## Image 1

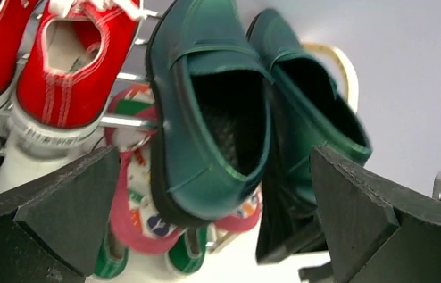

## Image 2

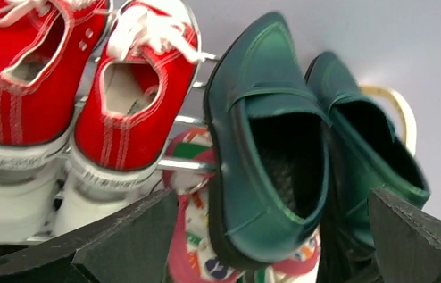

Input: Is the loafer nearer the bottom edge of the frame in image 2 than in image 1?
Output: Yes.
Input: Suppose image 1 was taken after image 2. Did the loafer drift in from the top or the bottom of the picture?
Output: The bottom.
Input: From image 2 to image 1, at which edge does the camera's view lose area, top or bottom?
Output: Top.
